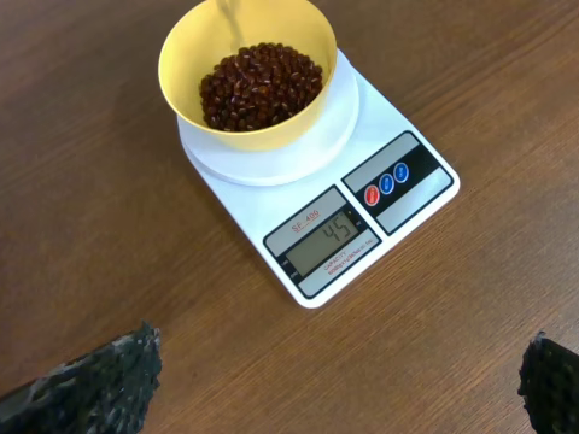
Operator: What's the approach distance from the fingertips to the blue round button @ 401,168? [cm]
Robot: 21.4 cm
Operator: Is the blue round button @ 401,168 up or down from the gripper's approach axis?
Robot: down
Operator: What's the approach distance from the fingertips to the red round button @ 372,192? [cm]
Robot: 20.1 cm
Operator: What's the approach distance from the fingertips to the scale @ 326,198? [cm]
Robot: 19.7 cm
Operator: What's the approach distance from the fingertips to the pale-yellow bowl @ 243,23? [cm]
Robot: 25.9 cm
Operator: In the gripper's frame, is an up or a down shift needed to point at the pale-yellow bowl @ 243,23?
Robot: up
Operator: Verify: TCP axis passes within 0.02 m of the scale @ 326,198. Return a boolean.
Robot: false
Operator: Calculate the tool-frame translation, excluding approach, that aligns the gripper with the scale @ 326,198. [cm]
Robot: left by 1.5 cm / down by 4.3 cm
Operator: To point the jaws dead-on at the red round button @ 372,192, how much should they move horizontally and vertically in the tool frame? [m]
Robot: right by 0.019 m / down by 0.040 m
